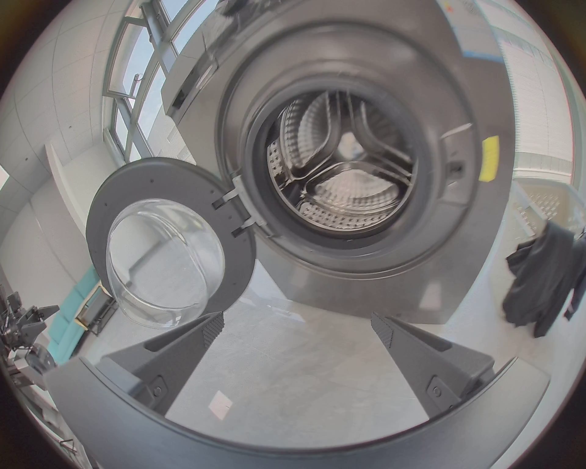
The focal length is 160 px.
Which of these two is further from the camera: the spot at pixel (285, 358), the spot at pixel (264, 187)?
the spot at pixel (285, 358)
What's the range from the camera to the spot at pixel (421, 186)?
approx. 0.174 metres
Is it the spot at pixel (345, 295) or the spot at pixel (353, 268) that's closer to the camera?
the spot at pixel (353, 268)
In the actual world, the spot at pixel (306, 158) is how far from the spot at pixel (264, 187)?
approx. 0.281 metres
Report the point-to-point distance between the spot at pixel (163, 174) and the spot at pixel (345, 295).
approx. 0.520 metres
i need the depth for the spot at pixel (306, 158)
approx. 0.533 metres
